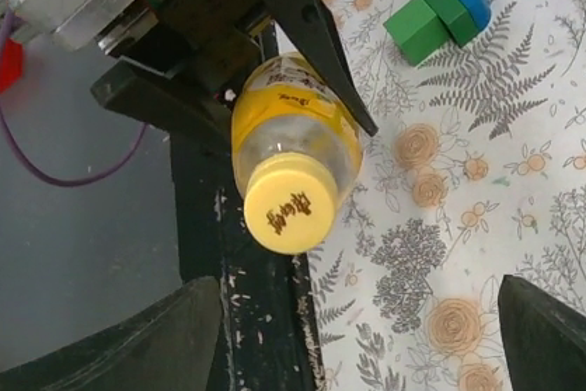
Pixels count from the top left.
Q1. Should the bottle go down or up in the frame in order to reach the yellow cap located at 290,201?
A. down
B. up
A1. A. down

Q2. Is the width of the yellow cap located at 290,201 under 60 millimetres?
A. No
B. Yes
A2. B. Yes

